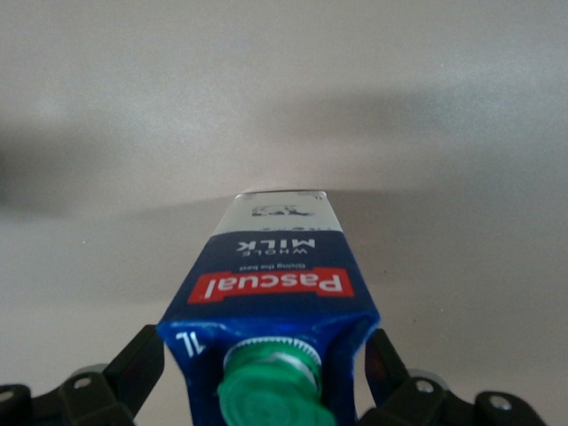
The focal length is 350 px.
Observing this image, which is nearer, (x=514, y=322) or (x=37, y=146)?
(x=37, y=146)

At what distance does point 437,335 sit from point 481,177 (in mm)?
152

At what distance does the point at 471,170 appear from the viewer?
28.1 centimetres

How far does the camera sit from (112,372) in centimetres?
11.5

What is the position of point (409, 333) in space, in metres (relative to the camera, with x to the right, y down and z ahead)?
(0.116, 0.110, 0.323)

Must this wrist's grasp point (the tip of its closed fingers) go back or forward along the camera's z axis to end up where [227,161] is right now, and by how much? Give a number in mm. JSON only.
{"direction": "forward", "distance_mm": 113}

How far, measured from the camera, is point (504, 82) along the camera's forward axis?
262 mm

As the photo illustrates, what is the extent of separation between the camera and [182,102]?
265 millimetres

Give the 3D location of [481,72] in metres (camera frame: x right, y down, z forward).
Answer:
(0.149, -0.110, 0.260)

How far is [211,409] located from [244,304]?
0.035m

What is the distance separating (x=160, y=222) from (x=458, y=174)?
25.2cm

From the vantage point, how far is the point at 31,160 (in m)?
0.276

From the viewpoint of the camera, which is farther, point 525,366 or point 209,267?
point 525,366

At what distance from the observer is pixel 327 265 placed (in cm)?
14.1

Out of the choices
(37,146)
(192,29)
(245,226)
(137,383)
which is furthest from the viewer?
(37,146)

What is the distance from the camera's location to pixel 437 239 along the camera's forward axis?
297 millimetres

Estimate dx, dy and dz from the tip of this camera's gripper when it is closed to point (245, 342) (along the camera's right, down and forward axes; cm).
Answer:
(-0.3, -2.3, -5.7)

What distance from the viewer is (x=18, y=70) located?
25.7 centimetres

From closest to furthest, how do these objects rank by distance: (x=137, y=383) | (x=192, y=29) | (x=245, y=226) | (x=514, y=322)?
(x=137, y=383)
(x=245, y=226)
(x=192, y=29)
(x=514, y=322)

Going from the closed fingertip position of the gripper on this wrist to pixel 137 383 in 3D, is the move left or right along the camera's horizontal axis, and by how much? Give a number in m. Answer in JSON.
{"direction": "left", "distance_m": 0.044}

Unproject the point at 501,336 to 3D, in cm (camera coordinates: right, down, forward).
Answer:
(20.5, 11.4, 32.5)

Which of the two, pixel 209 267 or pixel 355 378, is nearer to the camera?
pixel 209 267

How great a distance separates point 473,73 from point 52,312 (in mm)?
414

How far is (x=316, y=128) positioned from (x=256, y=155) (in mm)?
52

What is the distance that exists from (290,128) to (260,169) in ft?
0.132

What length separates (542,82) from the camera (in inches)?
10.33

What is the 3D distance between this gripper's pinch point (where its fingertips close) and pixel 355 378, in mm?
211
